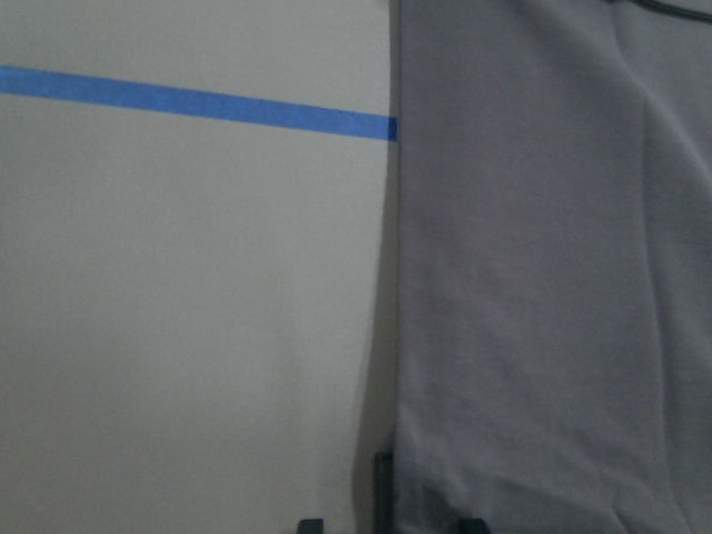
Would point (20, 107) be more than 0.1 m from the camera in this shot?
yes
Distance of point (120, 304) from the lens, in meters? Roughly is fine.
I'd say 0.16 m.
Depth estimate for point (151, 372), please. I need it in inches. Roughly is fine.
Its depth is about 6 in.
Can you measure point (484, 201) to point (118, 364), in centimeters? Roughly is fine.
14 cm or so.
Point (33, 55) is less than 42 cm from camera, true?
yes
